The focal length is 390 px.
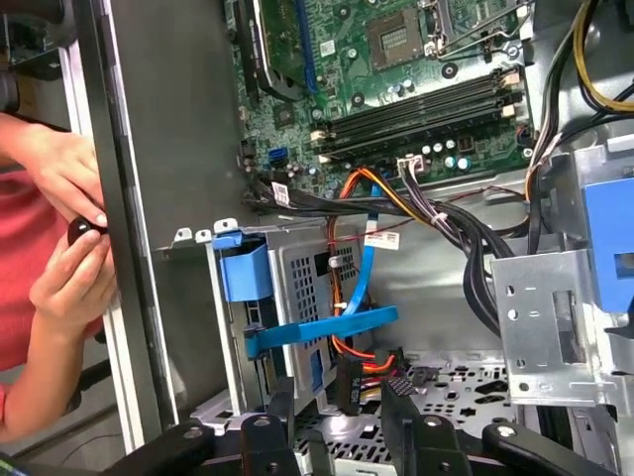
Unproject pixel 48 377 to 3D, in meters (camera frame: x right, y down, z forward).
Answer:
(-0.386, 0.195, 0.564)

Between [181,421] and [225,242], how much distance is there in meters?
0.125

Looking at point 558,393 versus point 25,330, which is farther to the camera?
point 25,330

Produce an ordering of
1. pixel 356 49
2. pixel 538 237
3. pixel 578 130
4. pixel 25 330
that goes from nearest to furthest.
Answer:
pixel 538 237 < pixel 578 130 < pixel 356 49 < pixel 25 330

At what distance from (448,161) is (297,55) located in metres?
0.153

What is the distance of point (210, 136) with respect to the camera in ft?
1.110

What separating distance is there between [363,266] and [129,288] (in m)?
0.157

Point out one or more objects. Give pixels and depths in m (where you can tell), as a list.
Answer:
- black cable connector (352, 381)
- blue bracket (243, 273): 0.224 m

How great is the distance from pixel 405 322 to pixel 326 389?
108 mm

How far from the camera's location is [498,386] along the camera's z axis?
0.272 meters

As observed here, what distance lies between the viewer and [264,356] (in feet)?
0.747

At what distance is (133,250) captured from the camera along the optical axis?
9.58 inches

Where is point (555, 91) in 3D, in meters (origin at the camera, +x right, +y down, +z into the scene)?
(0.165, -0.103, 0.266)

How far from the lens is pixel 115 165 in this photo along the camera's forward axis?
0.793 feet

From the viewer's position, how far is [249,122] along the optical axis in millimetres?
382

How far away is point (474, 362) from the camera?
31.9 cm

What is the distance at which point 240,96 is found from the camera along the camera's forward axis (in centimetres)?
38.4
